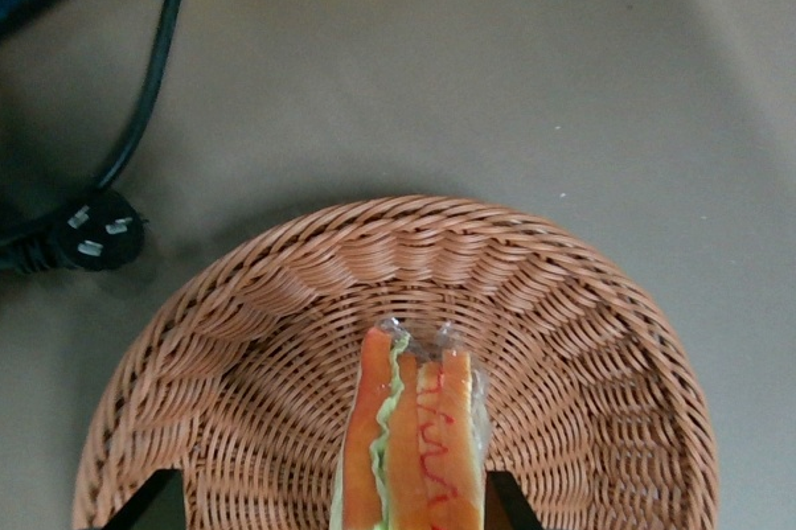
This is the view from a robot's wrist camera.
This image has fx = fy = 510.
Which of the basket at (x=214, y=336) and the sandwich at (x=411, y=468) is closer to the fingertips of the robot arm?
the sandwich
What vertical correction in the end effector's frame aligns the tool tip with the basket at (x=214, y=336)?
up 0.032 m
